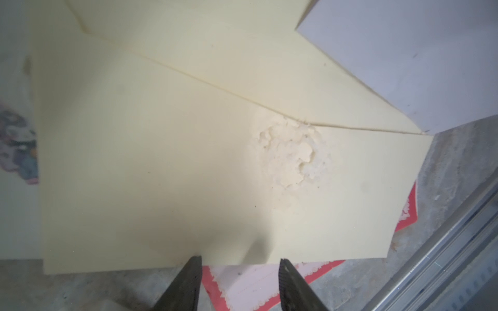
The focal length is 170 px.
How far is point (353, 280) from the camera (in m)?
0.147
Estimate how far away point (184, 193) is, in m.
0.085
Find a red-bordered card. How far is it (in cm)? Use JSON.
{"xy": [256, 280], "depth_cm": 11.7}
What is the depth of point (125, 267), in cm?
8.6
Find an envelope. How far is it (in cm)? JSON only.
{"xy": [161, 161], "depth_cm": 8.0}
